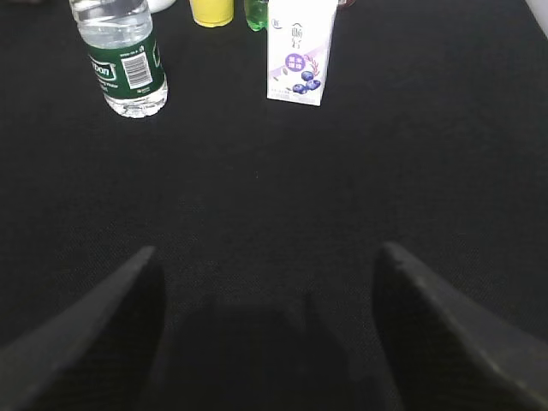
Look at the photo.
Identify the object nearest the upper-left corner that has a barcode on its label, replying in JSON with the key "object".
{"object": "water bottle"}

From the camera, how far is the small carton @ (299,62)? Give it in m.
approximately 0.362 m

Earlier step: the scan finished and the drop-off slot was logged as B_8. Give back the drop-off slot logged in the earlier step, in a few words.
Slot B_8

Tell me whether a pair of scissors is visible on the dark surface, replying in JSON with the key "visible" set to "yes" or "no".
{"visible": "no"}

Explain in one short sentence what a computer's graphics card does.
It processes and renders the images shown on the screen.

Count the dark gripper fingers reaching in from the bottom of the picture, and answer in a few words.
Two gripper fingers

